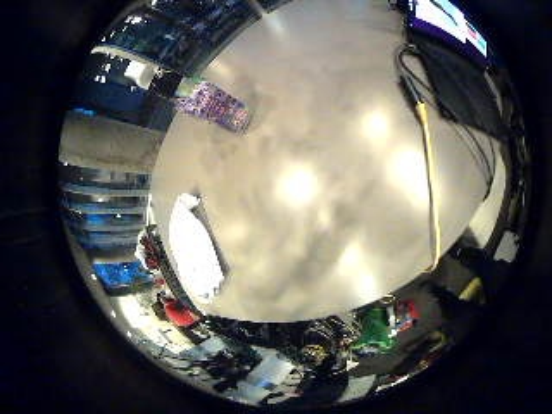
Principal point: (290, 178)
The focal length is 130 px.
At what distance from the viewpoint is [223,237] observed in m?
0.281

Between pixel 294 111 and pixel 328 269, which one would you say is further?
pixel 294 111

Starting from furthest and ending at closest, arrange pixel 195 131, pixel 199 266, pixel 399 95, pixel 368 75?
pixel 195 131 → pixel 199 266 → pixel 368 75 → pixel 399 95

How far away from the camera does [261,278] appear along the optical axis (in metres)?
0.235

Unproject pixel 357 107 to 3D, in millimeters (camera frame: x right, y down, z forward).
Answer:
(109, -113, 193)

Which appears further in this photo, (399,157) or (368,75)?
(368,75)

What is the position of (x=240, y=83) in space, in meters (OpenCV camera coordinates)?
(-0.149, -0.252, 0.300)

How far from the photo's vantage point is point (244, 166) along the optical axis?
26.7cm

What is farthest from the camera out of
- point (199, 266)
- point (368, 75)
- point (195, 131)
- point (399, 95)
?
point (195, 131)

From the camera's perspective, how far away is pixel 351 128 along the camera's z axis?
196mm

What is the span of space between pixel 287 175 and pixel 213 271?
32.0 centimetres

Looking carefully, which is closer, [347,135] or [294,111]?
[347,135]

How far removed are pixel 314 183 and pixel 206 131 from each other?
1.164 feet

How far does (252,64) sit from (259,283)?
1.888 feet

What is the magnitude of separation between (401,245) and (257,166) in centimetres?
29.5

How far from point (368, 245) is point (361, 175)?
0.375 feet

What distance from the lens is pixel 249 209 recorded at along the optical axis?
254 mm

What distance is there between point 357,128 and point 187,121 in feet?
1.929

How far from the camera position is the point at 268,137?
0.250 metres

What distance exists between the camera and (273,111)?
25.1 cm

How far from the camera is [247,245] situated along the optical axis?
0.826 feet

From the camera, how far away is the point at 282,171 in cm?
23.4

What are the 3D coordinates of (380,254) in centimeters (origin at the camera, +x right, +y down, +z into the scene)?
(13.9, 13.0, 16.2)
